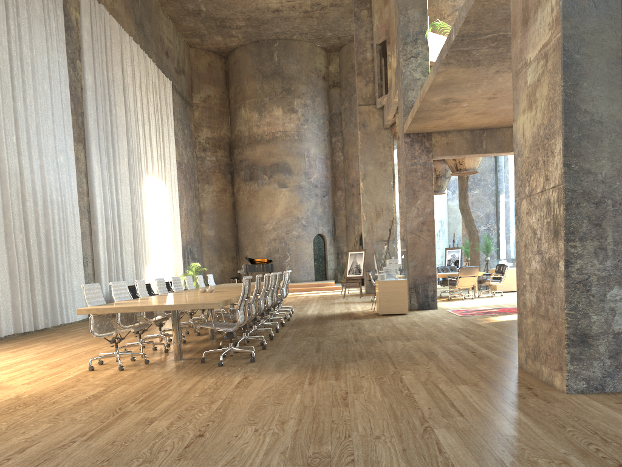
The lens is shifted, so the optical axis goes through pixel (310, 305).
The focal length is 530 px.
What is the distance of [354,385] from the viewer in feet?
15.9

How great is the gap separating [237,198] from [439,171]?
1056 cm

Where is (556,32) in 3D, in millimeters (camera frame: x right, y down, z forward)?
(1877, -2091, 4089)

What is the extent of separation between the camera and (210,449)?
3321mm

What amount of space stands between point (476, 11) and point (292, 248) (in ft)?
64.0

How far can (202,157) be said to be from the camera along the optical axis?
25.5 metres

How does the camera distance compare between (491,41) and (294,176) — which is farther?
(294,176)

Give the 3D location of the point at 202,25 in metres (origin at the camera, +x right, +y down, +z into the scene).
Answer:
(-4.64, -11.98, 22.82)

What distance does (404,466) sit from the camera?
2896 mm

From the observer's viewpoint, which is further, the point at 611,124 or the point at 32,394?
the point at 32,394

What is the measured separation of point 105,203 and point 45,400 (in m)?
10.9

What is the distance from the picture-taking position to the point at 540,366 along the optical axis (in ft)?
15.5

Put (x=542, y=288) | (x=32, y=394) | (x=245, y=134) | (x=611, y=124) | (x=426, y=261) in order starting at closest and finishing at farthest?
1. (x=611, y=124)
2. (x=542, y=288)
3. (x=32, y=394)
4. (x=426, y=261)
5. (x=245, y=134)

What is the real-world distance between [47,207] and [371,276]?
8.12m

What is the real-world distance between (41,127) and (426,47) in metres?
8.48

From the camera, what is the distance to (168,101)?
20.8 meters

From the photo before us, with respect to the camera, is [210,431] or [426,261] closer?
[210,431]

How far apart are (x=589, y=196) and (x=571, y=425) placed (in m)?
1.79

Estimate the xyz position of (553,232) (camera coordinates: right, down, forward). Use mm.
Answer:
(1959, -590, 4309)

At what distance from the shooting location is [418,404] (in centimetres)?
412

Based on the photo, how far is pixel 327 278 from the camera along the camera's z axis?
86.5ft

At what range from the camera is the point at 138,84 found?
17629mm

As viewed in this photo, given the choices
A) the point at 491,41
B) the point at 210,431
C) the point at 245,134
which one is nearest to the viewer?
the point at 210,431
